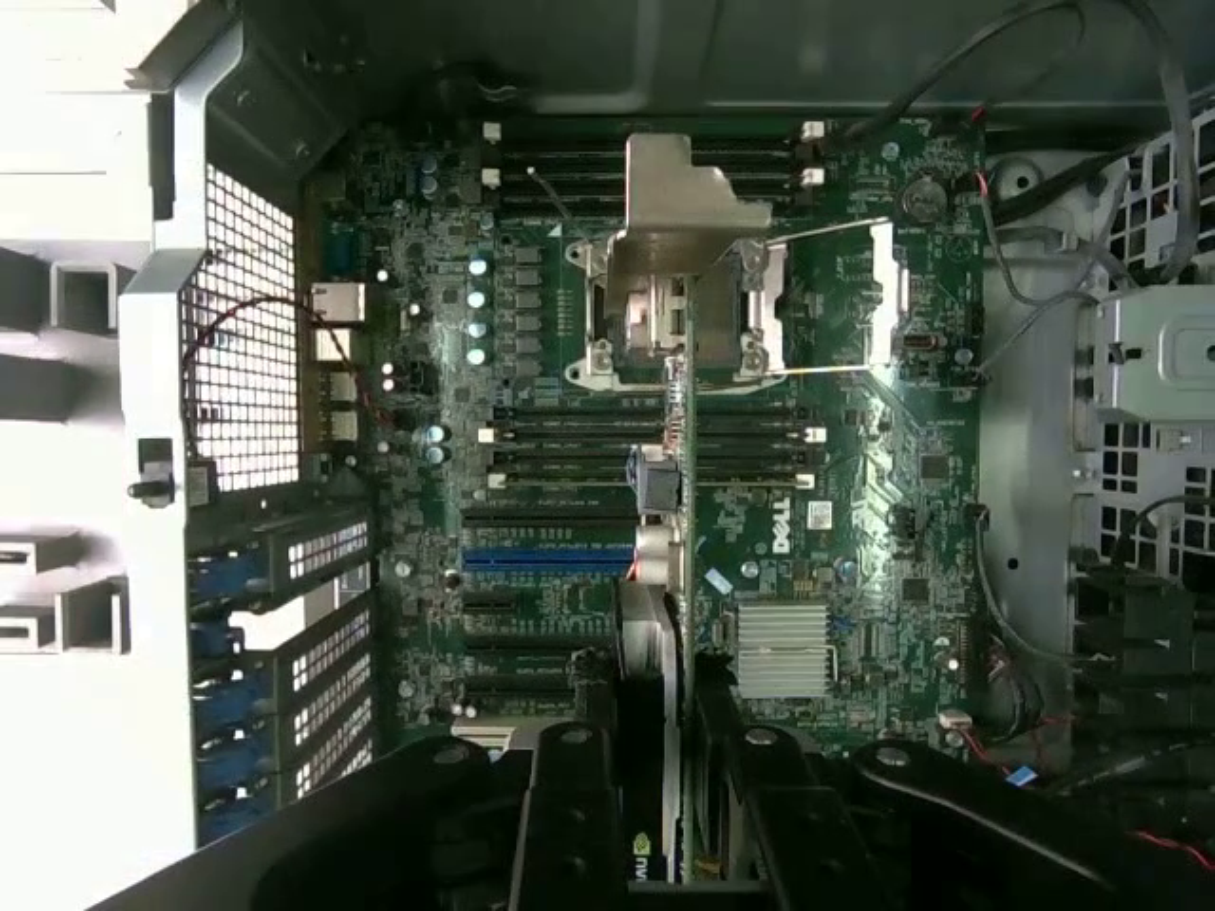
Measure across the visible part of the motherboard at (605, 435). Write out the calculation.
Real size ≈ 30.3 cm
Edge pixels: (323, 435), (976, 435)
Size in the image = 976 − 323 = 653 px
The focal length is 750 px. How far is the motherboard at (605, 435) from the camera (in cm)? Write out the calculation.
Distance = focal length × real size ÷ size in the image = 750 × 30.3 ÷ 653 = 34.8 cm
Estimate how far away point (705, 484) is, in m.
0.351
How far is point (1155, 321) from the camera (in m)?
0.267
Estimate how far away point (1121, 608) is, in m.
0.281
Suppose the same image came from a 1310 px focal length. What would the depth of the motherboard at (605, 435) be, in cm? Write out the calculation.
Distance = focal length × real size ÷ size in the image = 1310 × 30.3 ÷ 653 = 60.8 cm
